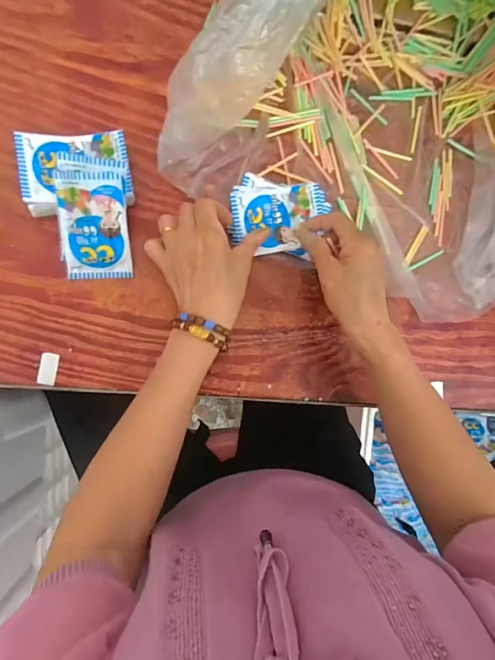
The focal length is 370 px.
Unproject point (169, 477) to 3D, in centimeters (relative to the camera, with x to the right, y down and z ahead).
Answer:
(-7.0, 13.4, 33.5)

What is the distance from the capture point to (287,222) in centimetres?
41.7

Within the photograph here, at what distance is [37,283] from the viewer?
1.274 feet

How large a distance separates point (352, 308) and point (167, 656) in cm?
28.5

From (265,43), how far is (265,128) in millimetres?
159

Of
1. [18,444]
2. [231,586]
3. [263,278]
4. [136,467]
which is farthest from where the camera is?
[18,444]

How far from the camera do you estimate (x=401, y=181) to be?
0.457 meters

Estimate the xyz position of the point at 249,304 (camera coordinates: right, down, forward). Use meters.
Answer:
(0.003, -0.028, 0.416)

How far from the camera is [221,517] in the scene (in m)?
0.324

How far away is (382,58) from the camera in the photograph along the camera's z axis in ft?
1.510

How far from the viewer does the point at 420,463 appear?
348mm

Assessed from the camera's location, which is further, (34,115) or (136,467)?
(34,115)

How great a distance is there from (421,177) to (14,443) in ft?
1.987

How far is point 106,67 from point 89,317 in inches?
11.09

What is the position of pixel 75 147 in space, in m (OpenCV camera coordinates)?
(-0.176, -0.188, 0.380)

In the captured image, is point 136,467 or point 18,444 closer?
point 136,467

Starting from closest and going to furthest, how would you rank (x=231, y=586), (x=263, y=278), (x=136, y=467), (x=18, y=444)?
(x=231, y=586) < (x=136, y=467) < (x=263, y=278) < (x=18, y=444)

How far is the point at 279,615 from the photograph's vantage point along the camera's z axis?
8.12 inches

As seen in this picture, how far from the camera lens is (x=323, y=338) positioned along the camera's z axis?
1.407 ft

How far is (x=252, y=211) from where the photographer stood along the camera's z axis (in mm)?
405

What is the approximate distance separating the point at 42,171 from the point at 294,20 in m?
0.266

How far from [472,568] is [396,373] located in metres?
0.152
